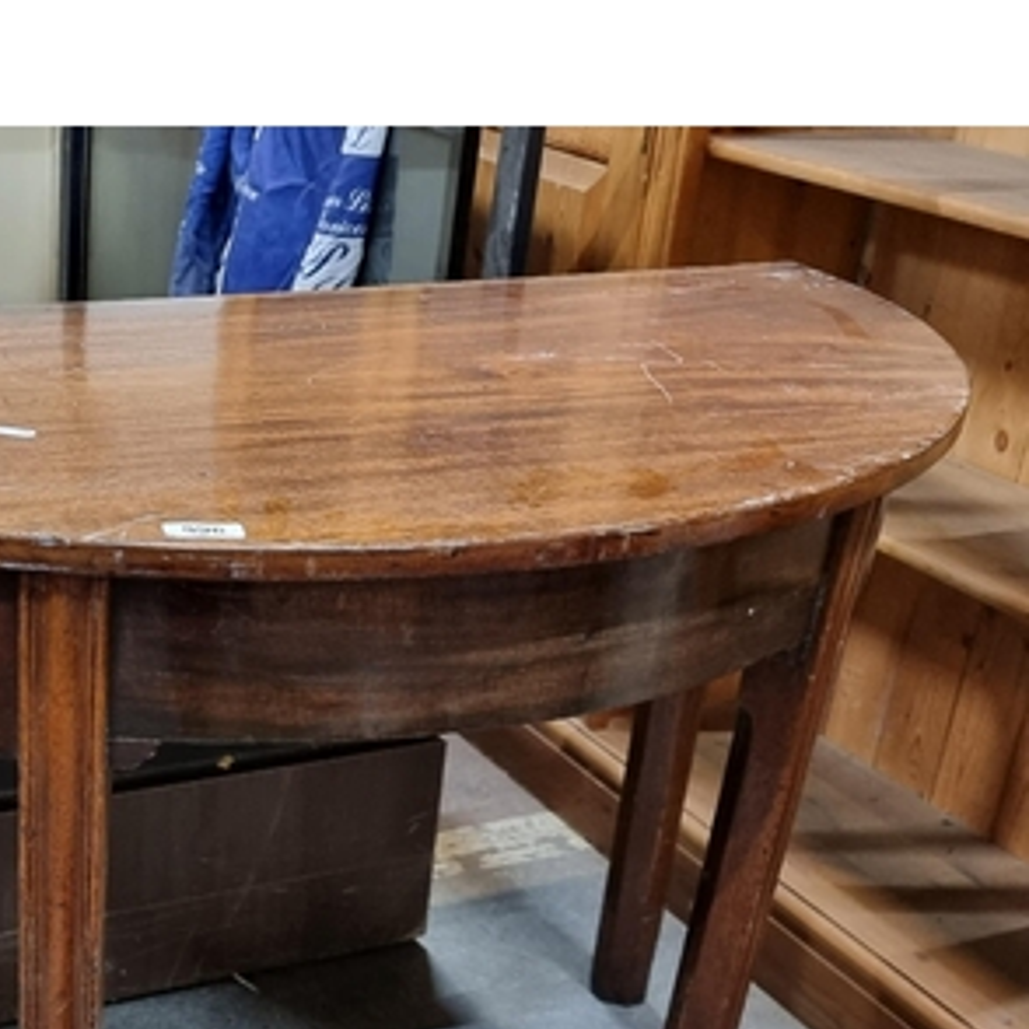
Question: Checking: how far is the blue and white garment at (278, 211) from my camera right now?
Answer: Close to 292.9 centimeters.

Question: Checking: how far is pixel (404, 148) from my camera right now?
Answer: Close to 295.6 centimeters.

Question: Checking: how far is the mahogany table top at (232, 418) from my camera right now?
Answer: Close to 199.2 centimeters.

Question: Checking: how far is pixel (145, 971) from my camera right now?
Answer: Close to 270.2 centimeters.

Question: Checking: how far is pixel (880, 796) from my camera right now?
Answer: Close to 299.6 centimeters.

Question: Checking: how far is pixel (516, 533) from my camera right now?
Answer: Close to 180.3 centimeters.

